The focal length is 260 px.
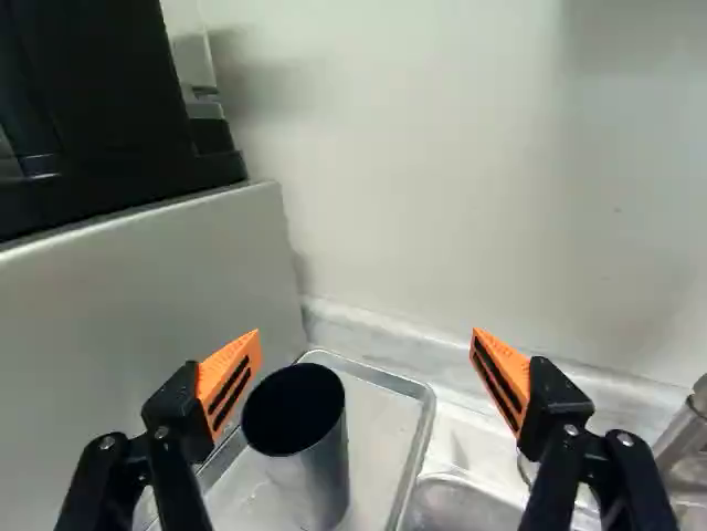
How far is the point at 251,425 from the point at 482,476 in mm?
289

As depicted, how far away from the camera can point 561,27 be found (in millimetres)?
228

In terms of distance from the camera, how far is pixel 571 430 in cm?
10.2

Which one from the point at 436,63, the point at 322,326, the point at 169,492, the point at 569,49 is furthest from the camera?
the point at 322,326

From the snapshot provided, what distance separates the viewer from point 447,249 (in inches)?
14.32

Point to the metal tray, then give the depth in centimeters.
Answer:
(411, 448), 34.7 centimeters

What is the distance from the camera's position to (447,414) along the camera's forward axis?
1.302 ft

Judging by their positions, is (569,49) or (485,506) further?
(485,506)

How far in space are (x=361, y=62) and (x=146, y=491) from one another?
51.3cm

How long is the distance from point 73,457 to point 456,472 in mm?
382

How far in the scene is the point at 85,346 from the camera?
0.193m

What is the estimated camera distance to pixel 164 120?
0.795 ft

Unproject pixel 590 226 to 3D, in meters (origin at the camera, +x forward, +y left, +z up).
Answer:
(0.285, -0.247, 0.054)

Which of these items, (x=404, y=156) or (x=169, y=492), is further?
(x=404, y=156)

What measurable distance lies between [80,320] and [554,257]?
17.89 inches

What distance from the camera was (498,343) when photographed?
0.153m

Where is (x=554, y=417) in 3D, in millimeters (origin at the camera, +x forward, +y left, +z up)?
(102, -74, -55)

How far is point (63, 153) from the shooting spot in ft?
0.601
